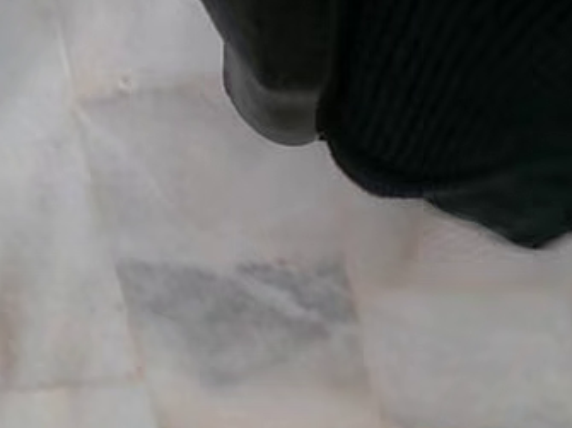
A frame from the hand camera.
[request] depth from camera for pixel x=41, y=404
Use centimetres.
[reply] 78 cm.
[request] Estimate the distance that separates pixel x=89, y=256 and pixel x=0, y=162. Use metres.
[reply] 0.13 m.
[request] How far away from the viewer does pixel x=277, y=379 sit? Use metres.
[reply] 0.75 m.
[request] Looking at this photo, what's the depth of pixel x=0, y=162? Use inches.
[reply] 28 in.
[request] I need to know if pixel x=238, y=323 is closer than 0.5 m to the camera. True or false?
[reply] False.
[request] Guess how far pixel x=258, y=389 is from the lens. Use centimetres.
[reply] 75 cm.
